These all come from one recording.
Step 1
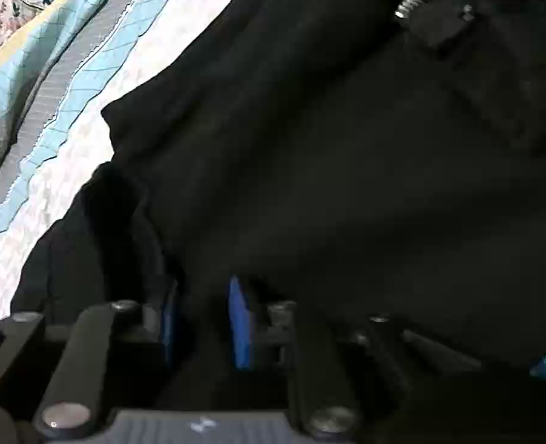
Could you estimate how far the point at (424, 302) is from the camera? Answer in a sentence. I'd estimate 12.7 cm.
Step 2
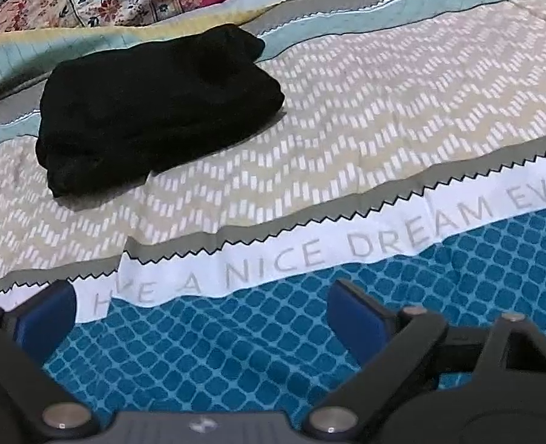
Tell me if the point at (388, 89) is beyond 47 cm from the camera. no
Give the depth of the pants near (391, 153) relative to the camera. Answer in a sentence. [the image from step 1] Its depth is about 14.8 cm.
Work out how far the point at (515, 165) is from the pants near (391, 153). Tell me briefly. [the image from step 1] Just about 4.5 cm.
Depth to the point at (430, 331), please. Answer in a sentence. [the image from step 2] It's roughly 8.8 cm from the lens.
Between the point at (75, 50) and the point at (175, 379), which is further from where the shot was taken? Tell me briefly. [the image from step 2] The point at (75, 50), by depth.
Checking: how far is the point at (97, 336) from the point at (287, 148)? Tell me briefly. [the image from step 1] About 12.1 cm.
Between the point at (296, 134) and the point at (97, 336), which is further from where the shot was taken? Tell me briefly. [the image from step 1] Looks like the point at (296, 134).
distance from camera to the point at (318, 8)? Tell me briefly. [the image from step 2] About 57.1 cm from the camera.
